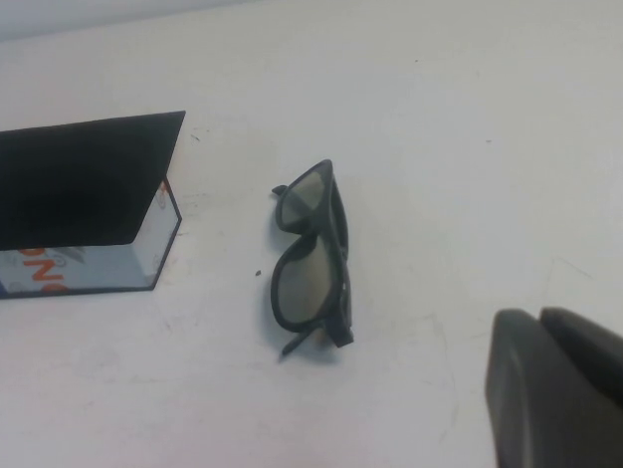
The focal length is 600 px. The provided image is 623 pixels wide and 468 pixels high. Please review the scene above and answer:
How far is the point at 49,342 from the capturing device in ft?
1.136

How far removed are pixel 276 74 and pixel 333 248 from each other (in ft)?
0.974

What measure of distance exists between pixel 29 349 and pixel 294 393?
0.539ft

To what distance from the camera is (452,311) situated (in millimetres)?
307

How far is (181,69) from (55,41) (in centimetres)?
23.1

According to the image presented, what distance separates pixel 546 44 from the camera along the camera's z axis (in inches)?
20.53

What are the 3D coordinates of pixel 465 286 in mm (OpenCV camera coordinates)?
(81, 28, 319)

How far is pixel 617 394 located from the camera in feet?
0.280

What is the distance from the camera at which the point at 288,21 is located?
66.9cm

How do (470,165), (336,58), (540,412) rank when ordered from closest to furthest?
(540,412) < (470,165) < (336,58)

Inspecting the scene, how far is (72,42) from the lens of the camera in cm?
73.1

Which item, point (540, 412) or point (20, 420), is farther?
point (20, 420)

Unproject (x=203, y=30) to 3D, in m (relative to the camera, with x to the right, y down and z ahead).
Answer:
(-0.122, -0.230, 0.691)

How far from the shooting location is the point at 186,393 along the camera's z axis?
296 mm

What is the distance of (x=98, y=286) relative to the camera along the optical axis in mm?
365

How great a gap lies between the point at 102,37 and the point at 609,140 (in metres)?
0.575

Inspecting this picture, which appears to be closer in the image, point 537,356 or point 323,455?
point 537,356

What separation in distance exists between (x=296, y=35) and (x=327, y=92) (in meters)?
0.141

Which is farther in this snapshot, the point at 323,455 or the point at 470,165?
the point at 470,165

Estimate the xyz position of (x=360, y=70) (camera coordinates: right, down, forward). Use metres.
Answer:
(0.044, -0.147, 0.548)

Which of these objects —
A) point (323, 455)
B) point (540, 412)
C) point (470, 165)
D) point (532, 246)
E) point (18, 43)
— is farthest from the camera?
point (18, 43)

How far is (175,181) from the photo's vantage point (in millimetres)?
458

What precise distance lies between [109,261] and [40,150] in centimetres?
13.9
